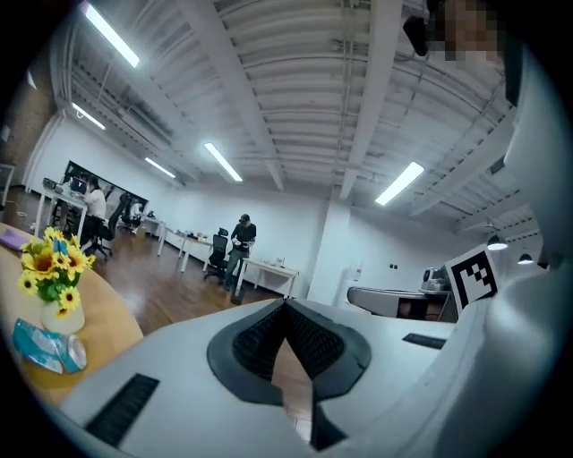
Is point x=303, y=135 in front of point x=312, y=221, as seen from the camera? Return JSON.
Answer: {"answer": true}
please estimate depth for point x=293, y=114
Report lengths in m. Roughly is fine. Return JSON.
Answer: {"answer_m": 1.6}
I need the actual distance from point x=301, y=209 to point x=401, y=211, not the on-screen one. Report lengths in m. Roughly is fine. Return JSON.
Answer: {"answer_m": 2.6}
Estimate how far from the lens point x=240, y=267 is. Report lengths in m. Roughly is fine. Return JSON.
Answer: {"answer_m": 2.6}
How far apart are point x=303, y=135 and point x=303, y=279 in real space, point to point, in m? Roughly is fine. Return JSON.
Answer: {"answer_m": 2.9}
What is the distance between point x=293, y=114 and point x=240, y=267, measured point to point, in m? Roughly is fine. Return JSON.
Answer: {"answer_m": 2.9}
depth from camera for point x=303, y=279
Report lengths in m. Roughly is fine. Return JSON.
Answer: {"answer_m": 3.0}
